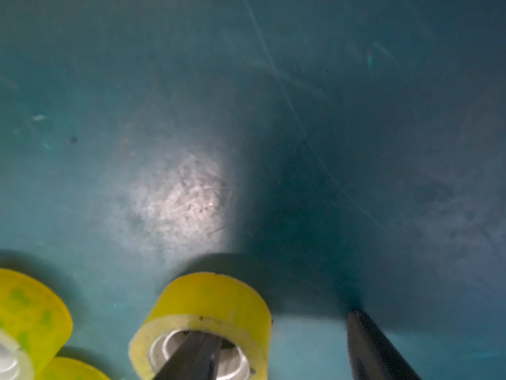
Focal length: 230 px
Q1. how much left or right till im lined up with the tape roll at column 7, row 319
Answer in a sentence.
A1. The lateral shift required before the jaws line up with the tape roll at column 7, row 319 is 9.6cm to the left.

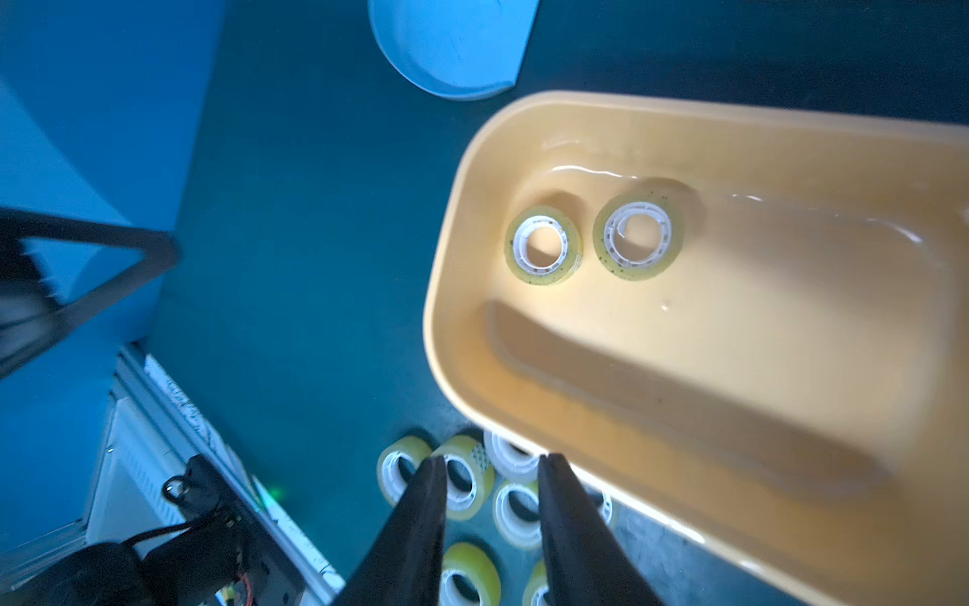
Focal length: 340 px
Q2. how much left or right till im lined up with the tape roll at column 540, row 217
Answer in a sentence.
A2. The lateral shift required before the jaws line up with the tape roll at column 540, row 217 is 3.3cm to the right.

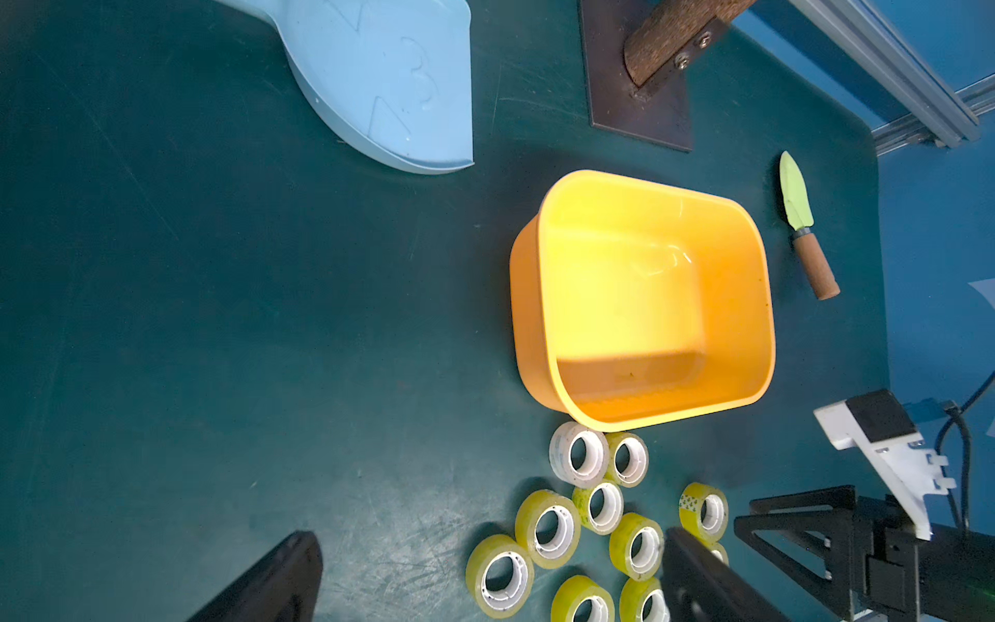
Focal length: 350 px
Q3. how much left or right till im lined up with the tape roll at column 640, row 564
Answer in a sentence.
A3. The lateral shift required before the jaws line up with the tape roll at column 640, row 564 is 12.4cm to the right.

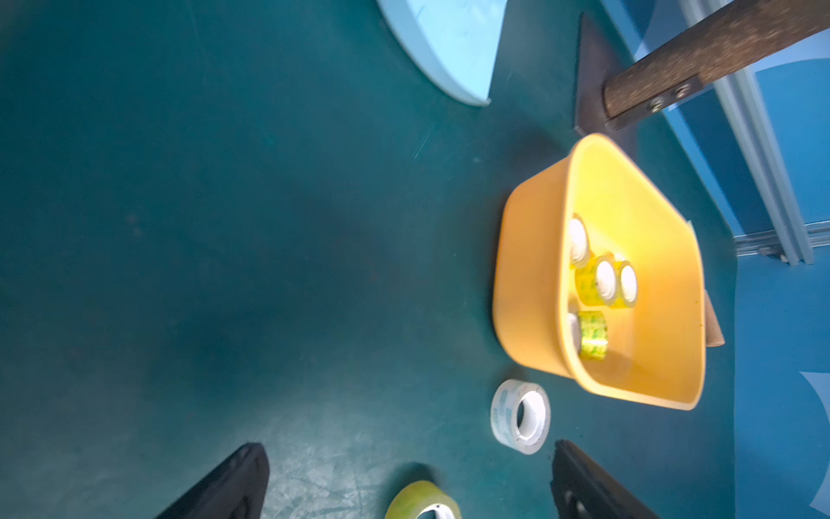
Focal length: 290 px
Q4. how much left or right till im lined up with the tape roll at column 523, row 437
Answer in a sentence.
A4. The lateral shift required before the jaws line up with the tape roll at column 523, row 437 is 8.1cm to the right.

